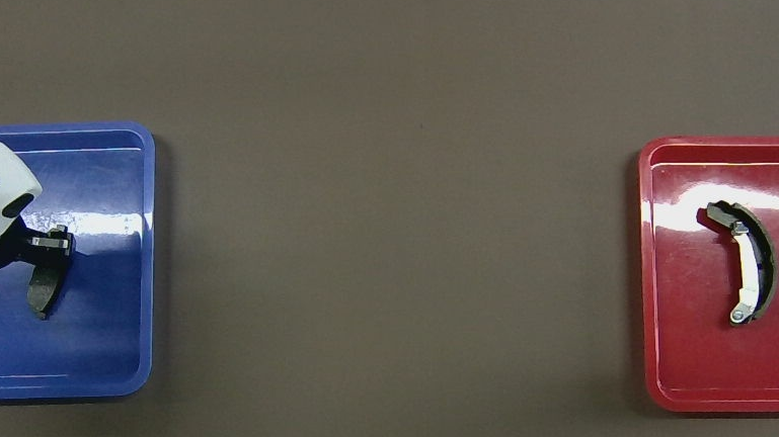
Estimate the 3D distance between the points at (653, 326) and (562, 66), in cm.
34.7
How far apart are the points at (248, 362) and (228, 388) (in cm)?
4.0
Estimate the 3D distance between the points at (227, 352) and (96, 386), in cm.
15.3
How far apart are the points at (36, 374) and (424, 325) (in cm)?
47.4
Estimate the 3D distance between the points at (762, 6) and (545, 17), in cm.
28.0
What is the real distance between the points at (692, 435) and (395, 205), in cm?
45.8
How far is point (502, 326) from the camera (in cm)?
84.9
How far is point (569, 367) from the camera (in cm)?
84.6
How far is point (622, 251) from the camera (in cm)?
86.3
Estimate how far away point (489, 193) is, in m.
0.872
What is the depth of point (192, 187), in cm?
87.7
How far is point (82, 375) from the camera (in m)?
0.839
